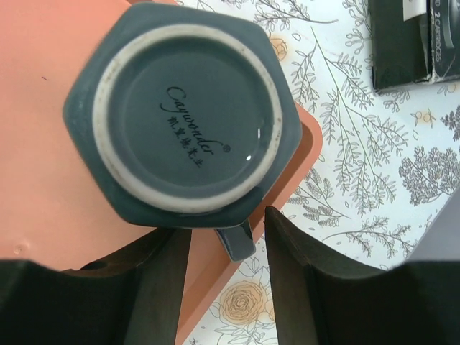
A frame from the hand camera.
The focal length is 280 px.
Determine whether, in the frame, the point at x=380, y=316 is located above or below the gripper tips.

below

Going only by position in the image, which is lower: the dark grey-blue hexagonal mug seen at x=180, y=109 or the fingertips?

the fingertips

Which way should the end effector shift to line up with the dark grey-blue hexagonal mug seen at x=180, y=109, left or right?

left

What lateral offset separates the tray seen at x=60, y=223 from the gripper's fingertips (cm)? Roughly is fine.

10 left

